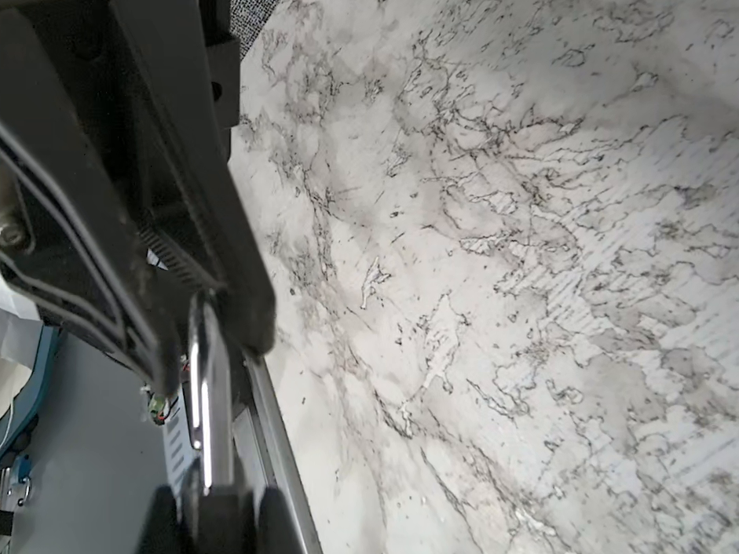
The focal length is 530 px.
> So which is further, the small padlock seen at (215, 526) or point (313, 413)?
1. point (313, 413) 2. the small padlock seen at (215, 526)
1
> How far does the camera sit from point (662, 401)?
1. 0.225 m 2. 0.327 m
1
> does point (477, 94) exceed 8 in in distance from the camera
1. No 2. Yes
2
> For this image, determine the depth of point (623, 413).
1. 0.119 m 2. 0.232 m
2
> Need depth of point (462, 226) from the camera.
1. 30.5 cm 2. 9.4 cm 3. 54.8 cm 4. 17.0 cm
1
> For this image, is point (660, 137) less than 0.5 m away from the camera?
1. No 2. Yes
2
